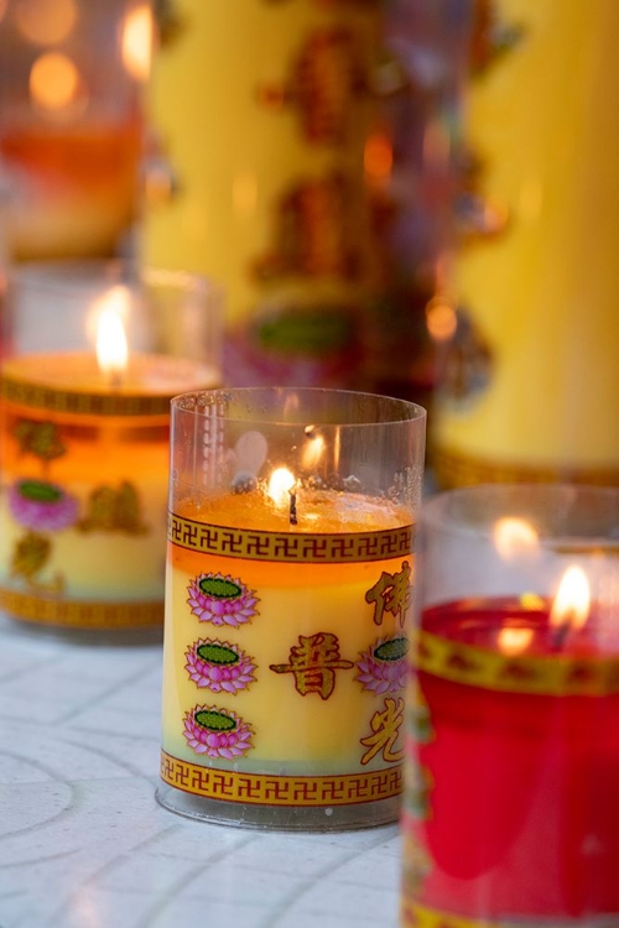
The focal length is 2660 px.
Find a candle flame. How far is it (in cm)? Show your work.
Position in the image: (112, 338)
Endpoints: (112, 291), (114, 380)
Span in pixels = sqrt((114 - 112)^2 + (380 - 291)^2) = 89 px
True span: about 2.5 cm
Depth = focal length * true span / span in pixels = 2660 * 2.5 / 89 = 74.7 cm
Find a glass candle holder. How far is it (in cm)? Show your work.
Position in the image: (287, 606)
Endpoints: (276, 825), (298, 391)
Span in pixels = sqrt((298 - 276)^2 + (825 - 391)^2) = 435 px
True span: about 9.6 cm
Depth = focal length * true span / span in pixels = 2660 * 9.6 / 435 = 58.7 cm
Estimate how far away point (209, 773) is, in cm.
59.0
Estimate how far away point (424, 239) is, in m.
0.984
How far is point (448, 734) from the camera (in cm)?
51.9
